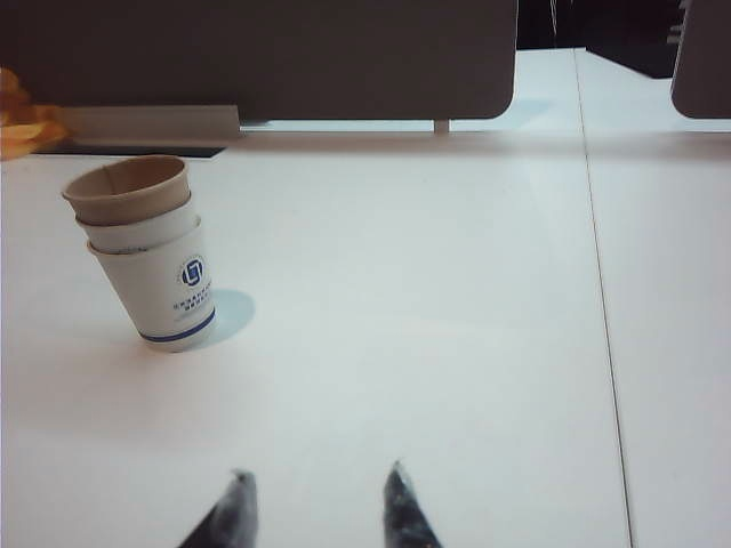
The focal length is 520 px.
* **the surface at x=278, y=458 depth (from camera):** 284 mm
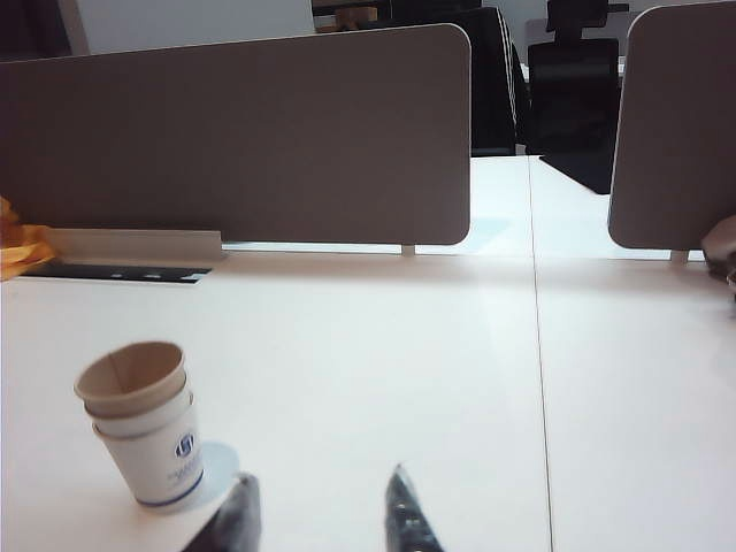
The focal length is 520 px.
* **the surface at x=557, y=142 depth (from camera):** 2930 mm
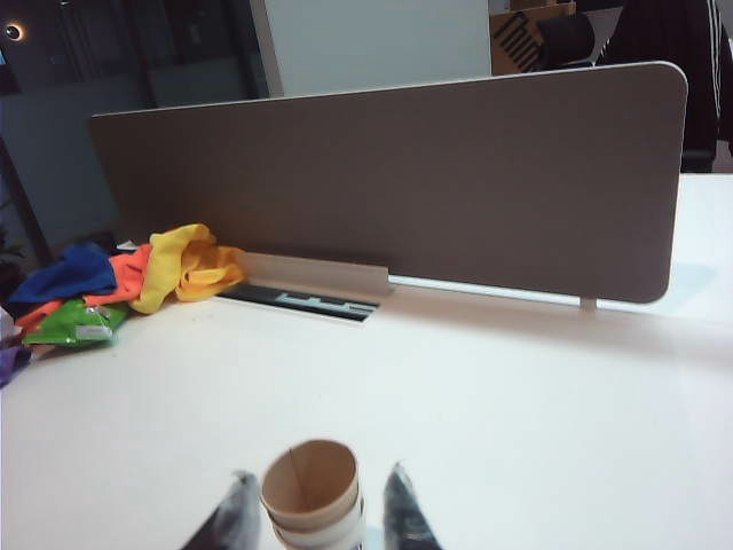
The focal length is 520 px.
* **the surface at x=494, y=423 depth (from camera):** 596 mm
